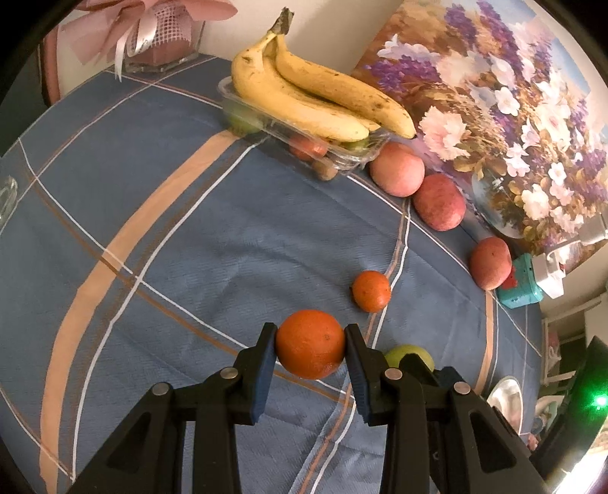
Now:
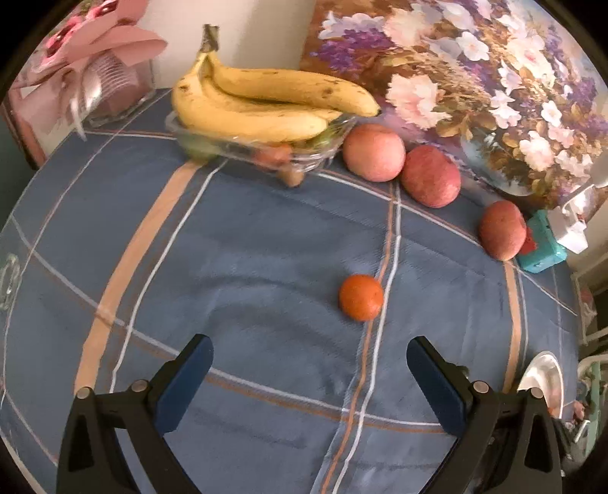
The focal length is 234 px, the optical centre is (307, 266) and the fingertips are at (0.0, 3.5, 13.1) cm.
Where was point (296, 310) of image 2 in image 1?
[313, 291]
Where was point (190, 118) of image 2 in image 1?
[247, 89]
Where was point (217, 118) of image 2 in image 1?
[273, 97]
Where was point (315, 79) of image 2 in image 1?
[370, 91]
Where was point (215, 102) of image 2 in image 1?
[272, 82]
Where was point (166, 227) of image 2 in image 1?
[194, 188]
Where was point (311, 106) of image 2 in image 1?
[357, 113]
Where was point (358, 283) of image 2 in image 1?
[373, 278]
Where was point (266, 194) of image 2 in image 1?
[297, 181]
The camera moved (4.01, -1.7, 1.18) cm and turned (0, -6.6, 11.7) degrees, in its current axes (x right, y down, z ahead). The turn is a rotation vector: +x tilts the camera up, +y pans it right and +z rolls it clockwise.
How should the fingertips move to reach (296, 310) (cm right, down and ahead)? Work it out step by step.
Match in image 1: (313, 291)
Lens distortion: small
With the camera's turn undone = (313, 291) rotated by (0, 6.6, -11.7) degrees = (345, 287)
Disparity in x = 345 - 296 = 49 px
Pixels from centre = 345 - 307 = 38 px
Depth = (focal length · move right - pixels from centre · move ahead) / disparity = (234 · 4.01 - 38 · 1.18) / 49 = (938.34 - 44.84) / 49 = 893.5 / 49 = 18.2 cm
Right of the camera = (x - centre x) · depth / focal length = (296 - 307) · 18.2 / 234 = -0.9 cm
Down from the camera = (y - centre y) · depth / focal length = (310 - 266) · 18.2 / 234 = 3.4 cm
Offset = (right, down, depth) - fingertips = (-0.9, 3.4, 18.2) - (0.0, 3.5, 13.1) = (-0.9, -0.1, 5.1) cm
Between the fingers? no
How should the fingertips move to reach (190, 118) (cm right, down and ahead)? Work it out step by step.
Match in image 1: (247, 89)
Lens distortion: too large to triangulate
Depth by eye ≈ 17.2 cm
Right of the camera ≈ -11.3 cm
Down from the camera ≈ -14.3 cm
Offset = (right, down, depth) - fingertips = (-11.3, -14.3, 17.2) - (0.0, 3.5, 13.1) = (-11.3, -17.8, 4.1) cm
Between the fingers? no
